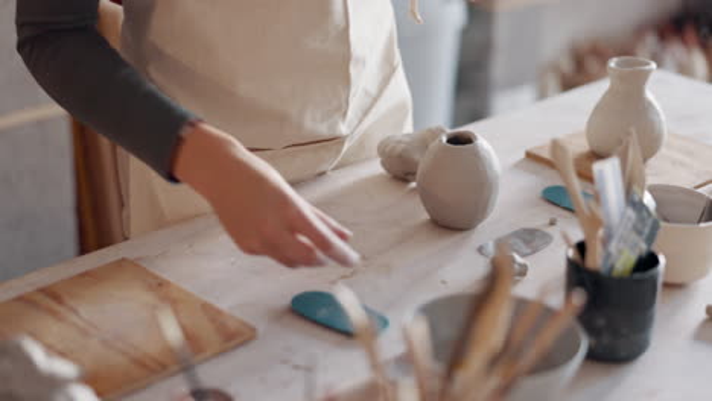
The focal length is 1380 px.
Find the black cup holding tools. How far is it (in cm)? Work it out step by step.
Pixel: (616, 306)
Endpoints: (581, 242), (626, 360)
Span in the image = sqrt((626 - 581)^2 + (360 - 242)^2) = 126 px
Physical span: about 11.2 cm
Depth = focal length * physical span / span in the image = 1380 * 11.2 / 126 = 122.7 cm
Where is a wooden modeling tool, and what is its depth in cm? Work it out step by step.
Pixel: (578, 204)
Endpoints: (556, 138), (600, 265)
Span in the image = sqrt((600 - 556)^2 + (265 - 138)^2) = 134 px
Physical span: about 11.8 cm
Depth = focal length * physical span / span in the image = 1380 * 11.8 / 134 = 121.5 cm
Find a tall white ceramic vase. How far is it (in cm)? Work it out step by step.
Pixel: (627, 110)
Endpoints: (610, 155), (635, 58)
Span in the image = sqrt((635 - 610)^2 + (155 - 58)^2) = 100 px
Physical span: about 11.8 cm
Depth = focal length * physical span / span in the image = 1380 * 11.8 / 100 = 162.8 cm
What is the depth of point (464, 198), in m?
1.452
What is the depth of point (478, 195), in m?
1.454
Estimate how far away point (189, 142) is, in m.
1.292
